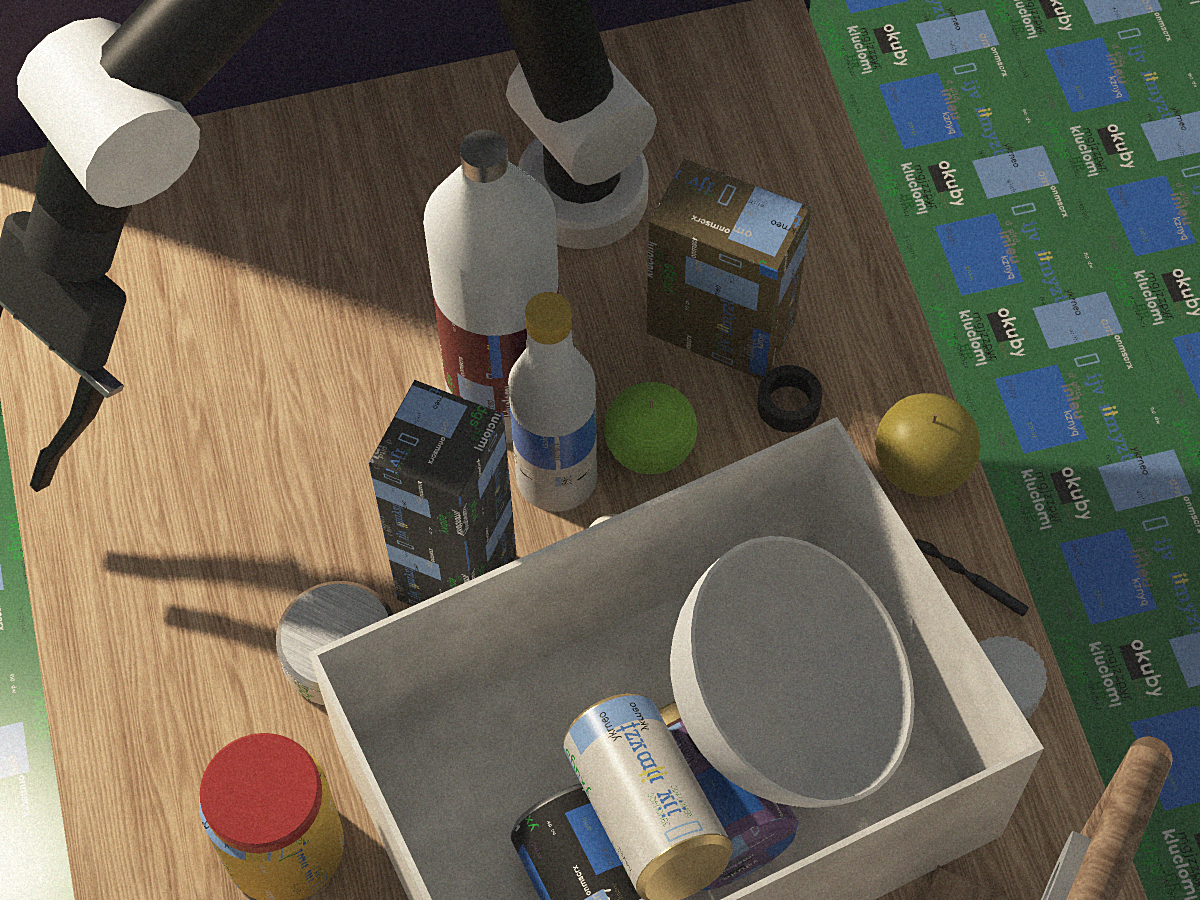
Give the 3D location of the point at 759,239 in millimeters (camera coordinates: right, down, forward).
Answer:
(112, -148, 1556)

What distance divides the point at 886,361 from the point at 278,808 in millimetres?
588

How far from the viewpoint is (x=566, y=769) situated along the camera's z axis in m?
1.531

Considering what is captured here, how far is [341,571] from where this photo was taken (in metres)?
1.607

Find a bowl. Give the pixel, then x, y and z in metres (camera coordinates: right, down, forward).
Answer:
(792, 675), at (0.130, 0.152, 1.491)

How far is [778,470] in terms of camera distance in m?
1.488

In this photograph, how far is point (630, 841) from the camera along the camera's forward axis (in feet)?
4.471

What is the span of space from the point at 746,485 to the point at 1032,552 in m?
1.138

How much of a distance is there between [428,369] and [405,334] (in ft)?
0.119

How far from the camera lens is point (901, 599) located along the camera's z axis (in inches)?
58.57

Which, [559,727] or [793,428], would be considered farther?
[793,428]

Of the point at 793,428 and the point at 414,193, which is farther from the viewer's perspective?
the point at 414,193

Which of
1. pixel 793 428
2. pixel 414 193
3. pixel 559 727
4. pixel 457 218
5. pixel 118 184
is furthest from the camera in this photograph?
pixel 414 193

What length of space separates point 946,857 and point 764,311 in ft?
1.330

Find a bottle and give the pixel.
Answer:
(487, 267)

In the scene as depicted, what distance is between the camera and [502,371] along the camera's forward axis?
1.562m

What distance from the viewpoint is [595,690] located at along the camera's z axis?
155.8 centimetres

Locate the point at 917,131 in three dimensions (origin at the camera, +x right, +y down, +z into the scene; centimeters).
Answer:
(40.5, -40.7, 282.7)

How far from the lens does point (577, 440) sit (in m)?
1.543
